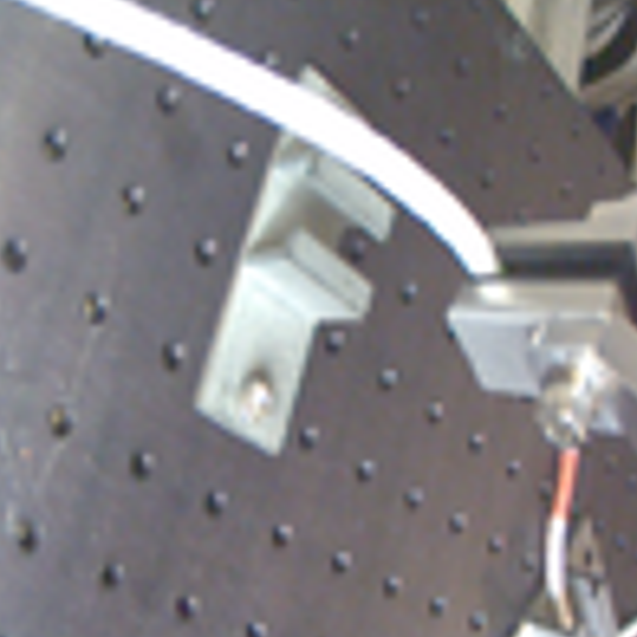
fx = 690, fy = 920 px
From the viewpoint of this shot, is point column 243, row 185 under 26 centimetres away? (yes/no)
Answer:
Yes
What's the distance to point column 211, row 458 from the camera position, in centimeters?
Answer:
Looks like 19.9 centimetres.
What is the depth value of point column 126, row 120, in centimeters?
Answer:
Somewhere near 18.5 centimetres.
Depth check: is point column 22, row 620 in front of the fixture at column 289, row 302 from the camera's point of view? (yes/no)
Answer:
Yes
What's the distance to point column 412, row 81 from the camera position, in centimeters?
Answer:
Looks like 24.6 centimetres.
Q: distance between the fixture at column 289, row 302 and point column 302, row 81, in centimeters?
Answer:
roughly 5.3 centimetres
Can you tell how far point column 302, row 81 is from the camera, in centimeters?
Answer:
Around 21.4 centimetres.
